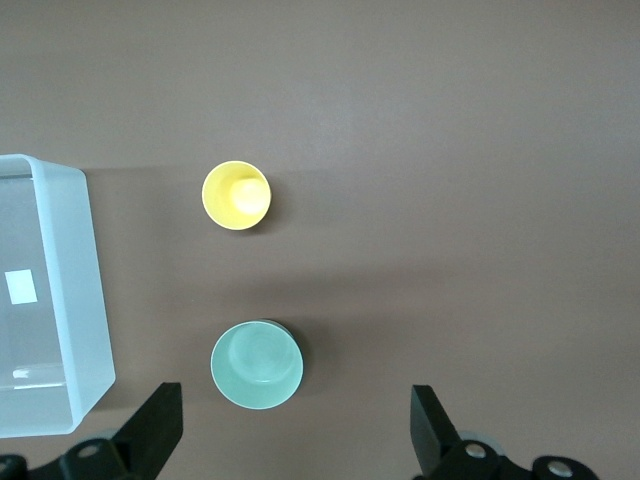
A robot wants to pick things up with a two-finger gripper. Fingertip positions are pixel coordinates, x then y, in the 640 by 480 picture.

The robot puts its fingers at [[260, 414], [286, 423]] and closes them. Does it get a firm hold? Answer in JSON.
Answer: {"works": false, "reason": "misses"}

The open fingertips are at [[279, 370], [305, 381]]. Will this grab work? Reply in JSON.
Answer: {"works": true}

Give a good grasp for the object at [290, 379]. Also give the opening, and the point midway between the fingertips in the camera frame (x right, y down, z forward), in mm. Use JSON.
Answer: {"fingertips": [[282, 368], [307, 377]], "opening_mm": 38, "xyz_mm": [-39, 181, 546]}

